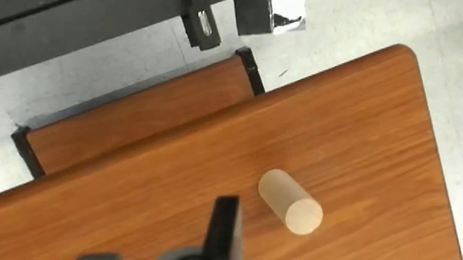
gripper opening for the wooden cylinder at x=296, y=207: 3.0 cm
